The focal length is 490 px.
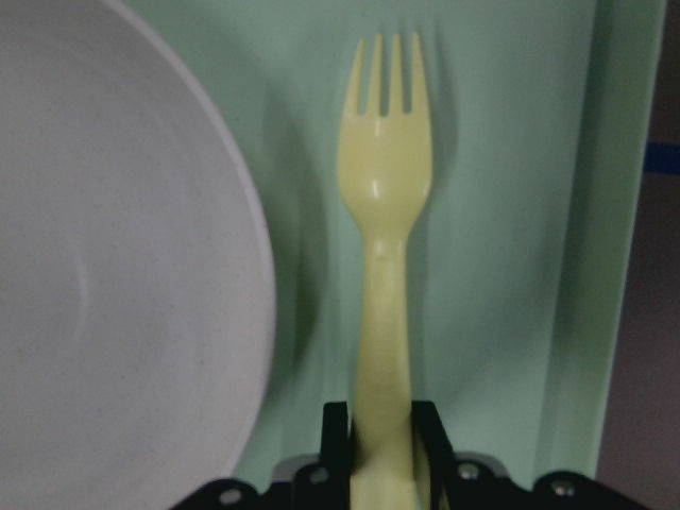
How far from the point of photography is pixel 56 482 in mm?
168

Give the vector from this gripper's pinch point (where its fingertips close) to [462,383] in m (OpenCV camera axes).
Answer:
(0.029, -0.015, 0.007)

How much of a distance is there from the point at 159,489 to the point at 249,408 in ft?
0.155

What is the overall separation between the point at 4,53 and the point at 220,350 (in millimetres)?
110

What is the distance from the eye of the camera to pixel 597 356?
0.164 metres

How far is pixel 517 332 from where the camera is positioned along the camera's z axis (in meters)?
0.165

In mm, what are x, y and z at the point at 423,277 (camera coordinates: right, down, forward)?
(27, 7, 163)

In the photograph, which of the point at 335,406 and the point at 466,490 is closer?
the point at 466,490

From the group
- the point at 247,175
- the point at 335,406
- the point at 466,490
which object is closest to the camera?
the point at 466,490

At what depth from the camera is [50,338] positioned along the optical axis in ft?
0.533

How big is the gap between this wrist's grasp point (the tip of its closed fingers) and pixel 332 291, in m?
0.049

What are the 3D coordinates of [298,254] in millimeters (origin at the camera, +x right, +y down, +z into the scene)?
(-14, -1, 162)

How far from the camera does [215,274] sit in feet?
0.508

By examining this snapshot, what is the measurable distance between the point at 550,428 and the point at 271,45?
157 mm

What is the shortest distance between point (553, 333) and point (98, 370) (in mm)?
152

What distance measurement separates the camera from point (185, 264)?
0.515 feet

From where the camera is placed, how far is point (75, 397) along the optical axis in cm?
16.5

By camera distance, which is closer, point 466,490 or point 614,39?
point 466,490

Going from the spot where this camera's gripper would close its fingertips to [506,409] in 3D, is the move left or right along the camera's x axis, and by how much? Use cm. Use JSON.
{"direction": "right", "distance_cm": 4.4}

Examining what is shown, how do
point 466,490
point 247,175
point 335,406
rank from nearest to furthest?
point 466,490
point 247,175
point 335,406

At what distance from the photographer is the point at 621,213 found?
159 mm

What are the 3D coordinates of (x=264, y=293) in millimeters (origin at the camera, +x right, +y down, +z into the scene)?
(-23, 11, 146)

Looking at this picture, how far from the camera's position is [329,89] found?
0.512 feet

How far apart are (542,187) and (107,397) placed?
0.160 metres

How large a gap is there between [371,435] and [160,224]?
0.297 feet
